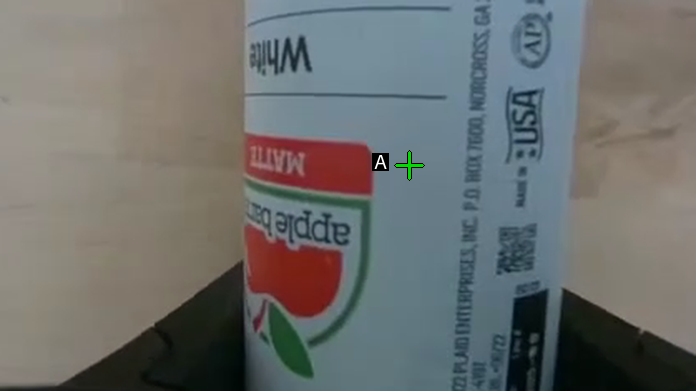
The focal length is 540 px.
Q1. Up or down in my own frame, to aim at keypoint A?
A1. It's up.

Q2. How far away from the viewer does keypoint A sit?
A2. Estimated at 6.1 cm.

